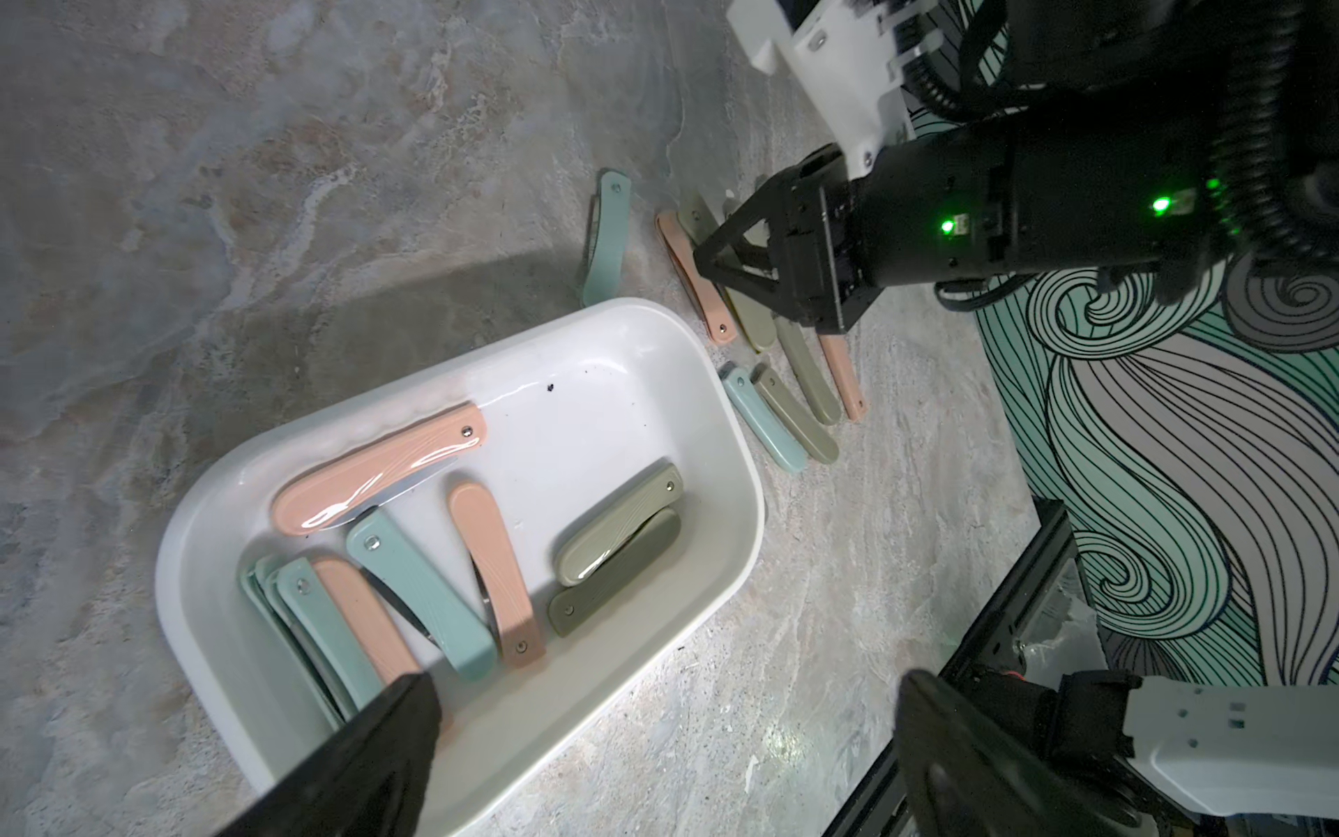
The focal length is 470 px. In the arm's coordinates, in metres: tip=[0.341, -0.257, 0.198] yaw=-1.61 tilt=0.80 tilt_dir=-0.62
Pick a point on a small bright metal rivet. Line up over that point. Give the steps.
Small bright metal rivet: pixel (468, 430)
Where the gripper would land: (495, 582)
Gap right in the picture ≈ -0.018 m
Gap up in the picture ≈ 0.075 m
Picture right, in the arm's axes = (cos(yaw), sin(yaw)) = (cos(-1.61), sin(-1.61)) = (-0.039, -0.999)
Picture up, in the arm's axes = (-sin(yaw), cos(yaw)) = (0.999, -0.039)
Move = gap right × picture right + gap up × picture up = -0.018 × (-0.039, -0.999) + 0.075 × (0.999, -0.039) = (0.076, 0.015) m
New position = tip + move = (0.341, -0.257) + (0.076, 0.015) = (0.417, -0.242) m
Distance to move = √(0.076² + 0.015²) = 0.077 m
Already lined up (within 0.02 m)? 0.077 ≥ 0.02, so no
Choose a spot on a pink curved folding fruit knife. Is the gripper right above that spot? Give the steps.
Pink curved folding fruit knife: pixel (376, 473)
Where the gripper would land: (495, 582)
Gap right in the picture ≈ -0.058 m
Gap up in the picture ≈ 0.053 m
Picture right, in the arm's axes = (cos(yaw), sin(yaw)) = (cos(-1.61), sin(-1.61)) = (-0.039, -0.999)
Picture up, in the arm's axes = (-sin(yaw), cos(yaw)) = (0.999, -0.039)
Move = gap right × picture right + gap up × picture up = -0.058 × (-0.039, -0.999) + 0.053 × (0.999, -0.039) = (0.055, 0.056) m
New position = tip + move = (0.341, -0.257) + (0.055, 0.056) = (0.396, -0.201) m
Distance to move = √(0.055² + 0.056²) = 0.078 m
Lined up (within 0.02 m)? 0.078 ≥ 0.02, so no
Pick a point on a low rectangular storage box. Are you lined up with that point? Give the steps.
Low rectangular storage box: pixel (600, 406)
Where the gripper would land: (495, 582)
Gap right in the picture ≈ 0.061 m
Gap up in the picture ≈ 0.097 m
Picture right, in the arm's axes = (cos(yaw), sin(yaw)) = (cos(-1.61), sin(-1.61)) = (-0.039, -0.999)
Picture up, in the arm's axes = (-sin(yaw), cos(yaw)) = (0.999, -0.039)
Move = gap right × picture right + gap up × picture up = 0.061 × (-0.039, -0.999) + 0.097 × (0.999, -0.039) = (0.095, -0.065) m
New position = tip + move = (0.341, -0.257) + (0.095, -0.065) = (0.436, -0.322) m
Distance to move = √(0.095² + (-0.065)²) = 0.115 m
Lined up (within 0.02 m)? 0.115 ≥ 0.02, so no
